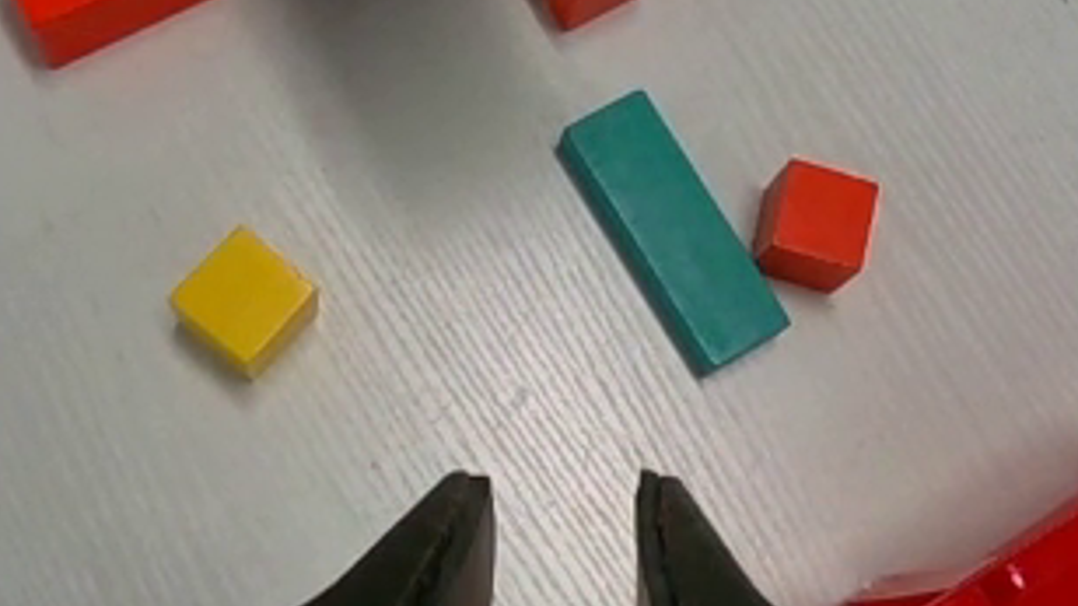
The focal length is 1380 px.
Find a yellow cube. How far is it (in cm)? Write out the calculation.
Position in the image: (243, 299)
Opposite edges: (204, 264), (286, 340)
Size in pixels = sqrt((286 - 204)^2 + (340 - 264)^2) = 112 px
True size ≈ 2.7 cm
Depth = focal length * true size / size in pixels = 1380 * 2.7 / 112 = 33.3 cm
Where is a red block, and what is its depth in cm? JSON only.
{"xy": [78, 1], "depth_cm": 33.3}
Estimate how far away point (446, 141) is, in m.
0.366
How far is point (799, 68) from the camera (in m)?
0.390
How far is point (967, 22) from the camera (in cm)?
40.2
